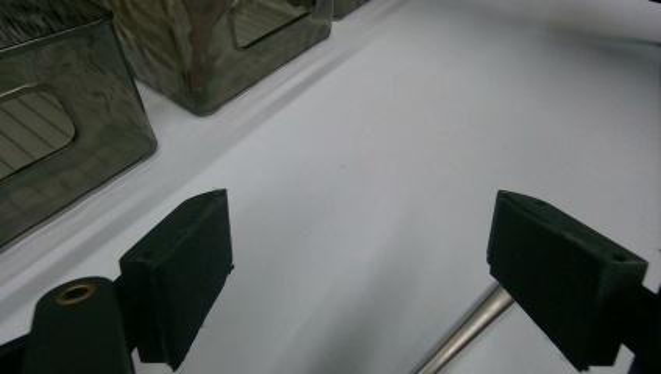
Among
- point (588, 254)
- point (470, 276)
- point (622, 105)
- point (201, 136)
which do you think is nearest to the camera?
point (588, 254)

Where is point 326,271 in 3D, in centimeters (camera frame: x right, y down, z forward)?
(-0.2, 4.0, 16.0)

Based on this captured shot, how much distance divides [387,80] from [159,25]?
0.160 m

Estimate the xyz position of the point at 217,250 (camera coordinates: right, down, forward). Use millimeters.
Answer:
(-30, 17, 90)

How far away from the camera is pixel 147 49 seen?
0.650 feet

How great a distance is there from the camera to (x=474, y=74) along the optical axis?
0.920 ft

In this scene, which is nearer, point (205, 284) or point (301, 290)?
point (205, 284)

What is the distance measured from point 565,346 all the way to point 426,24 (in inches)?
12.86

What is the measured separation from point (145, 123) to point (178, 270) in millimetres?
141

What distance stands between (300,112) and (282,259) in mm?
109

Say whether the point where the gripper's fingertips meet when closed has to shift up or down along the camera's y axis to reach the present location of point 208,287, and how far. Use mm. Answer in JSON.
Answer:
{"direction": "down", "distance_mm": 18}

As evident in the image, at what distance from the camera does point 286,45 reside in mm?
250

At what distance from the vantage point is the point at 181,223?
78mm

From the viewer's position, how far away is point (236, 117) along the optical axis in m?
0.222

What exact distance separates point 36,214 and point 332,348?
149 mm

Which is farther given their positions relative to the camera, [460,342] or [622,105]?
[622,105]

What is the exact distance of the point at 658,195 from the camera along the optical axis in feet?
0.690

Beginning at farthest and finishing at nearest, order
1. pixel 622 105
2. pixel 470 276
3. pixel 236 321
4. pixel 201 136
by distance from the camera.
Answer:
pixel 622 105 → pixel 201 136 → pixel 470 276 → pixel 236 321

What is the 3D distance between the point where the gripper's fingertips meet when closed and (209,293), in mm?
53

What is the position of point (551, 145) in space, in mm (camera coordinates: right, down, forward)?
(152, -29, 232)

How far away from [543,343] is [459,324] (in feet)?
0.121

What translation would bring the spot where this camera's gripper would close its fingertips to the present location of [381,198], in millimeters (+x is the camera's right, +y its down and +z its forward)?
(19, -1, 76)

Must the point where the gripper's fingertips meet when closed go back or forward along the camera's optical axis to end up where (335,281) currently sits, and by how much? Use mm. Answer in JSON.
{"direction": "forward", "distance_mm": 44}

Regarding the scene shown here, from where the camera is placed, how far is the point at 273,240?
0.549ft

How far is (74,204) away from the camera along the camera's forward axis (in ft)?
0.555

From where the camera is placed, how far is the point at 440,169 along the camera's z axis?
8.21 inches

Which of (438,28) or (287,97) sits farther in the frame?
(438,28)
